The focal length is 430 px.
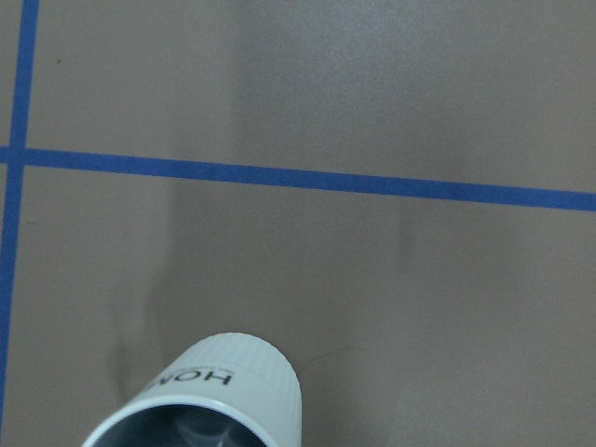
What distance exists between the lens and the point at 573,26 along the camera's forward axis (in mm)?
236

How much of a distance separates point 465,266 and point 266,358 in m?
0.119

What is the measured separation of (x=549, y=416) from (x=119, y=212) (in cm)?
26.8

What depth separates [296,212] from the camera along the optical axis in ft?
0.799

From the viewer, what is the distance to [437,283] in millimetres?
241

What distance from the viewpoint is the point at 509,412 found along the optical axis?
0.786 ft

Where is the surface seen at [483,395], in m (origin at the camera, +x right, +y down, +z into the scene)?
(0.103, 0.097, 0.240)

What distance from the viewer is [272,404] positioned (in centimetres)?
17.5

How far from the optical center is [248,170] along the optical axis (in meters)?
0.244

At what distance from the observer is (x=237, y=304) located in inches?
9.66

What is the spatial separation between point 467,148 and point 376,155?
0.166ft

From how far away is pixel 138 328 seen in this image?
0.248 metres

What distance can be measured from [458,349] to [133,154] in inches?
8.45

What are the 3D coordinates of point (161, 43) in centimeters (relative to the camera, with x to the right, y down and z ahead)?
(-7.9, -10.2, 24.6)

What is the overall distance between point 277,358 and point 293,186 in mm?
95

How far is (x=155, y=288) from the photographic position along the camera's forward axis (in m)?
0.247

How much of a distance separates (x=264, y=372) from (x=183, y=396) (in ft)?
0.178

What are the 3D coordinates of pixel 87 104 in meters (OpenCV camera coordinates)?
(-0.122, -0.068, 0.248)
